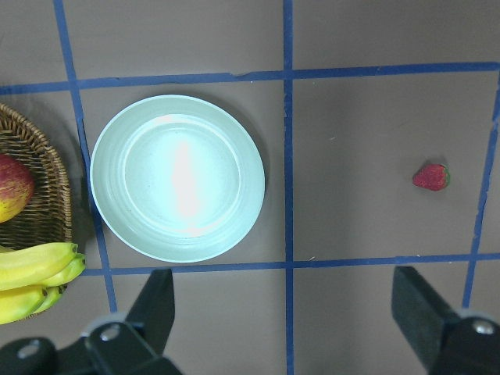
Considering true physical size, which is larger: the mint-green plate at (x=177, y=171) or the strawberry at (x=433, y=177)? the mint-green plate
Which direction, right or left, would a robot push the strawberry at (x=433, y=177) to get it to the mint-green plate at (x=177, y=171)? left
